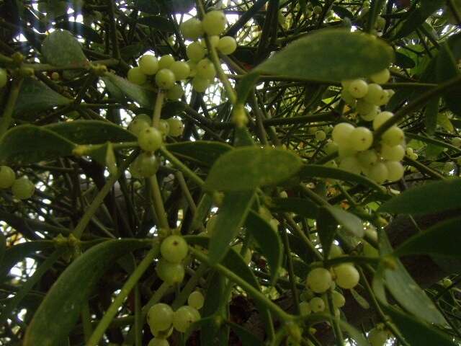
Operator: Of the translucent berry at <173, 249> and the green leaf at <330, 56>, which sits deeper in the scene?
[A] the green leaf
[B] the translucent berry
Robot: B
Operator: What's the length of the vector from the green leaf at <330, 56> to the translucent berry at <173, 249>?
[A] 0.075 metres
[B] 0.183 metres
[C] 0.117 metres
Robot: A
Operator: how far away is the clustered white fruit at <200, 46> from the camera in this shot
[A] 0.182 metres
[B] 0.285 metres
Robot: B
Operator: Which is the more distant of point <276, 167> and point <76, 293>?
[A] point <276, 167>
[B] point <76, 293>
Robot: B
